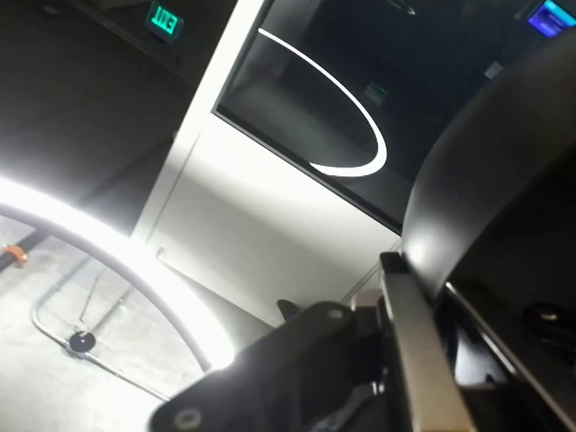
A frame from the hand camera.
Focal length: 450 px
distance camera the spot at pixel (430,34)
I need it in metres. Reply in plain English.
Roughly 3.00 m from the viewpoint.
Distance of the spot at pixel (252,361) from the lens in metres? Reply in plain English.
Around 0.10 m.
Tell me the distance from the viewpoint to the spot at pixel (170,226). I need it in metres. Reply in plain English.
The camera is 2.88 m from the spot at pixel (170,226).
